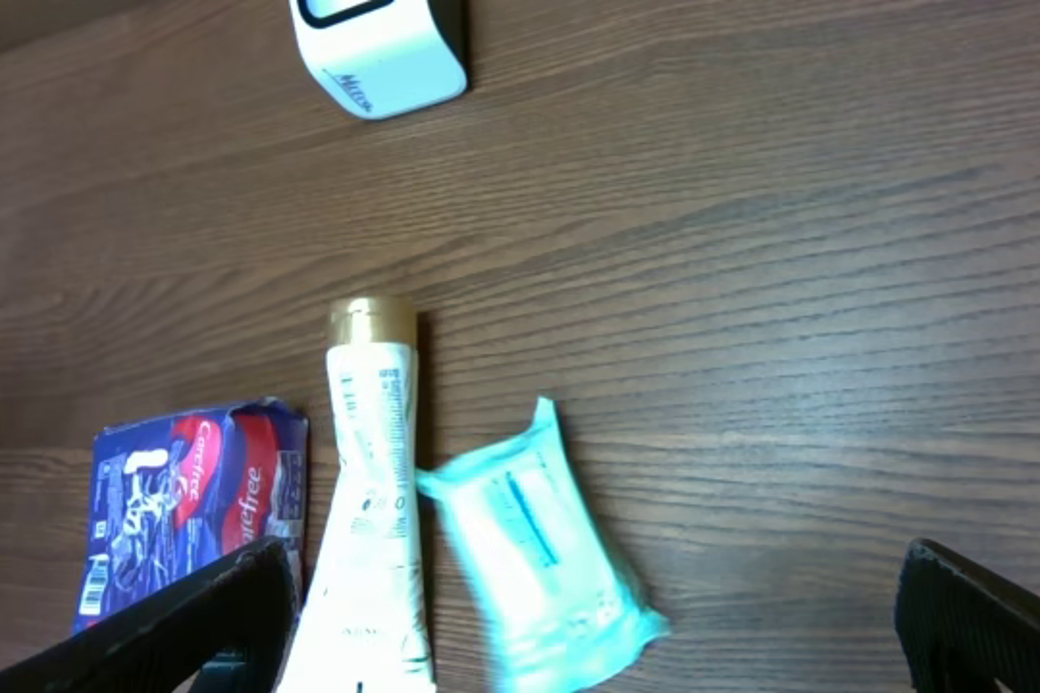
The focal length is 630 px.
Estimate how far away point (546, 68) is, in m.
0.378
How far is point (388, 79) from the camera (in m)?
0.376
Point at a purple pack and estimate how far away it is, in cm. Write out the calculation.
Pixel: (197, 470)
Endpoints: (90, 528), (304, 492)
Apparent span = sqrt((304 - 90)**2 + (528 - 492)**2) = 217 px
Real span ~ 12.0 cm
Distance from the camera = focal length * real span / apparent span = 630 * 12.0 / 217 = 34.8 cm
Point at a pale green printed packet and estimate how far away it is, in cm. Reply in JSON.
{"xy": [572, 624], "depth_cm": 28.2}
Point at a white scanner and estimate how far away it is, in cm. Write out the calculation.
Pixel: (380, 47)
Endpoints: (305, 59), (461, 59)
Apparent span = 461 - 305 = 156 px
Real span ~ 9.2 cm
Distance from the camera = focal length * real span / apparent span = 630 * 9.2 / 156 = 37.2 cm
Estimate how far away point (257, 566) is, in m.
0.086
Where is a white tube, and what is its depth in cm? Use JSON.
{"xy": [359, 653], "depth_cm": 30.9}
